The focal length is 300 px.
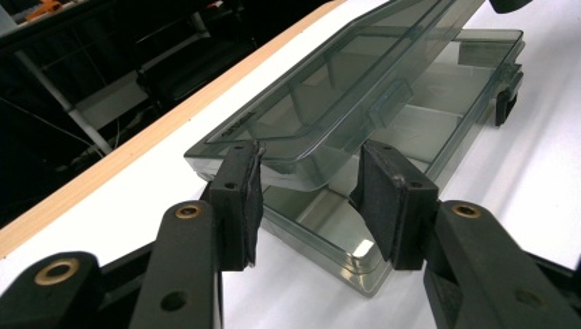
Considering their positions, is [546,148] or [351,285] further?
[546,148]

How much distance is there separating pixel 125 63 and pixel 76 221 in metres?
1.522

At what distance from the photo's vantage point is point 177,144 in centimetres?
30.1

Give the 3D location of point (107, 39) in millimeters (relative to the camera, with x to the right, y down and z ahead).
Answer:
(-884, -606, 1425)

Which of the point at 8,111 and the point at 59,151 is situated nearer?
the point at 8,111

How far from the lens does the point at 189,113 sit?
0.393 m

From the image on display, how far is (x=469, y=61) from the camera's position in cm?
22.5

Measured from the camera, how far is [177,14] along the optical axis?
942 mm

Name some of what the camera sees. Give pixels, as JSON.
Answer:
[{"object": "raised lid", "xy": [329, 103]}]

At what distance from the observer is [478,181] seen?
170mm

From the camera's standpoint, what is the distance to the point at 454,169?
17.3cm

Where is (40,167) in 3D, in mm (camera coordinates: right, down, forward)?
(-1110, 15, 1309)

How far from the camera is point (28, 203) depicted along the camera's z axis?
1.375 m

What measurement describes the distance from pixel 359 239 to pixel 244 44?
45.05 inches

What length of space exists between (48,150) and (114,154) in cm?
155.1

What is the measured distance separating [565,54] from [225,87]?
361 millimetres

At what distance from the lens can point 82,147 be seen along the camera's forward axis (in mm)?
1632
